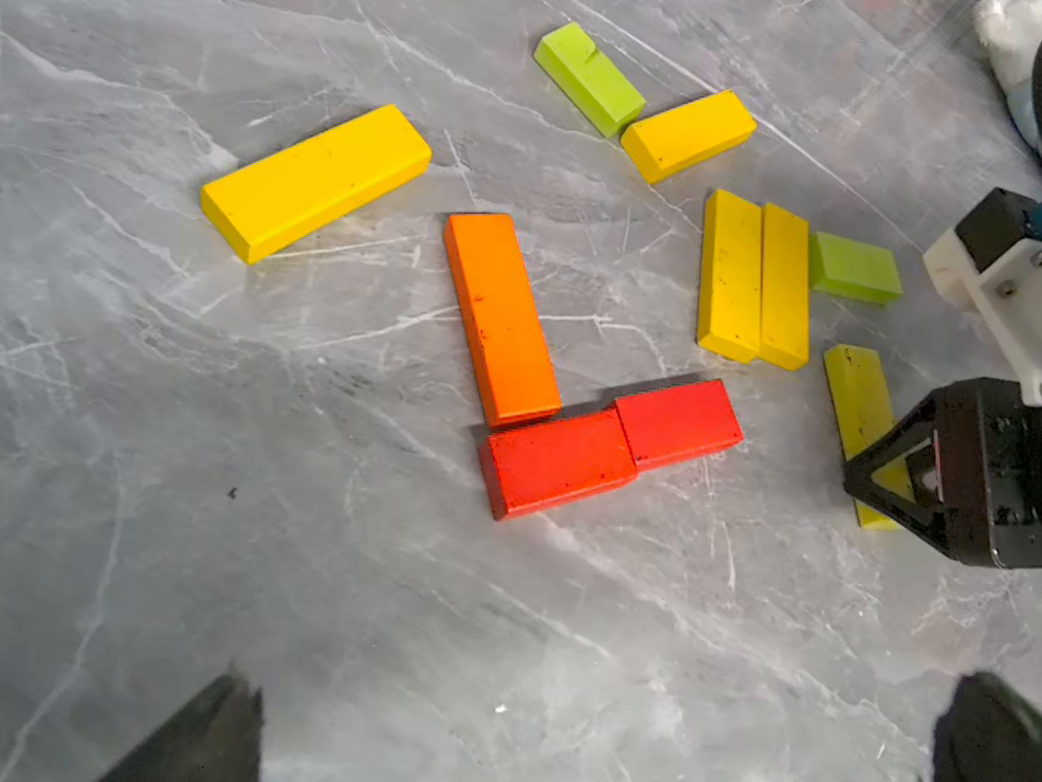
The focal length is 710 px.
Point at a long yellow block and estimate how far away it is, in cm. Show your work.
Location: (733, 225)
Edges: (727, 357), (733, 194)
Size in the image = √((733 − 727)² + (357 − 194)²) = 163 px
True size ≈ 9.1 cm
Distance from the camera = focal length × true size / size in the image = 710 × 9.1 / 163 = 39.6 cm
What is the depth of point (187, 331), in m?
0.257
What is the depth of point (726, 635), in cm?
29.7
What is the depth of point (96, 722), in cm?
20.1
